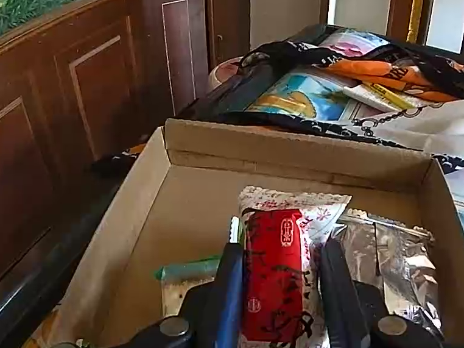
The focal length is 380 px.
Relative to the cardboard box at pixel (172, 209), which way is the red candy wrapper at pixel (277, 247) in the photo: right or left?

right

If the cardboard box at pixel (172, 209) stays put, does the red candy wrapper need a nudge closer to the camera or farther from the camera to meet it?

farther

